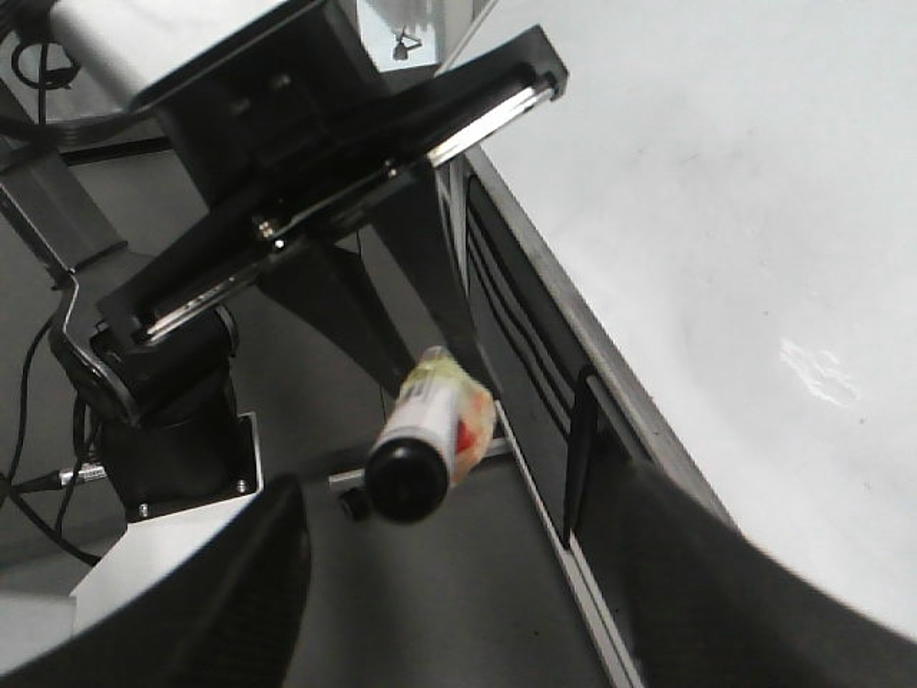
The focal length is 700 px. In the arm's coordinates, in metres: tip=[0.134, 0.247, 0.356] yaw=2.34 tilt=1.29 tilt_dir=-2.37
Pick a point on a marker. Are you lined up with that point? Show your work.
Marker: pixel (417, 452)
Spot straight below the gripper: (468, 519)
Error right in the picture ≈ -0.009 m
Error up in the picture ≈ 0.003 m
Picture right, in the arm's axes = (cos(yaw), sin(yaw)) = (cos(2.34), sin(2.34)) = (-0.696, 0.718)
Picture up, in the arm's axes = (-sin(yaw), cos(yaw)) = (-0.718, -0.696)
Move = error right · picture right + error up · picture up = -0.009 · (-0.696, 0.718) + 0.003 · (-0.718, -0.696) = (0.004, -0.009) m
Target = tip + move = (0.134, 0.247) + (0.004, -0.009) = (0.138, 0.238) m
Distance to move = √(0.004² + (-0.009)²) = 0.010 m
Lined up (within 0.02 m)? 0.010 < 0.02, so yes
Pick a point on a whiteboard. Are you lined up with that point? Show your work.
Whiteboard: pixel (745, 215)
Spot straight below the gripper: (468, 519)
Error right in the picture ≈ 0.177 m
Error up in the picture ≈ 0.314 m
Picture right, in the arm's axes = (cos(yaw), sin(yaw)) = (cos(2.34), sin(2.34)) = (-0.696, 0.718)
Picture up, in the arm's axes = (-sin(yaw), cos(yaw)) = (-0.718, -0.696)
Move = error right · picture right + error up · picture up = 0.177 · (-0.696, 0.718) + 0.314 · (-0.718, -0.696) = (-0.349, -0.091) m
Target = tip + move = (0.134, 0.247) + (-0.349, -0.091) = (-0.215, 0.156) m
Distance to move = √((-0.349)² + (-0.091)²) = 0.361 m
Lined up (within 0.02 m)? 0.361 ≥ 0.02, so no
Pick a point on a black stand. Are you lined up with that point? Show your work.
Black stand: pixel (161, 445)
Spot straight below the gripper: (468, 519)
Error right in the picture ≈ -0.203 m
Error up in the picture ≈ 0.262 m
Picture right, in the arm's axes = (cos(yaw), sin(yaw)) = (cos(2.34), sin(2.34)) = (-0.696, 0.718)
Picture up, in the arm's axes = (-sin(yaw), cos(yaw)) = (-0.718, -0.696)
Move = error right · picture right + error up · picture up = -0.203 · (-0.696, 0.718) + 0.262 · (-0.718, -0.696) = (-0.047, -0.328) m
Target = tip + move = (0.134, 0.247) + (-0.047, -0.328) = (0.087, -0.081) m
Distance to move = √((-0.047)² + (-0.328)²) = 0.331 m
Lined up (within 0.02 m)? 0.331 ≥ 0.02, so no
